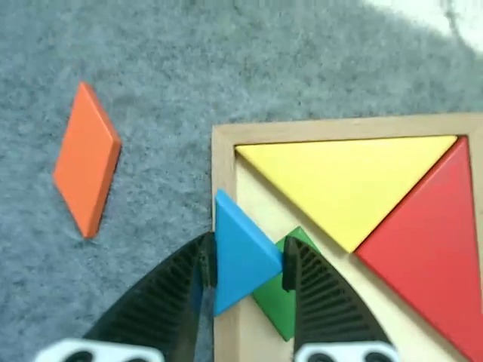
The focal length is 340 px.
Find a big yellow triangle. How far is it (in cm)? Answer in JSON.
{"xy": [343, 181], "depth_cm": 14.7}
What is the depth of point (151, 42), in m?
0.17
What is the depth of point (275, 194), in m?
0.16
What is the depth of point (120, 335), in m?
0.08
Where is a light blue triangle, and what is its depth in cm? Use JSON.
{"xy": [239, 246], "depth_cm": 12.2}
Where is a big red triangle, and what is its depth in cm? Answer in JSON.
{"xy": [434, 241], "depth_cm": 14.1}
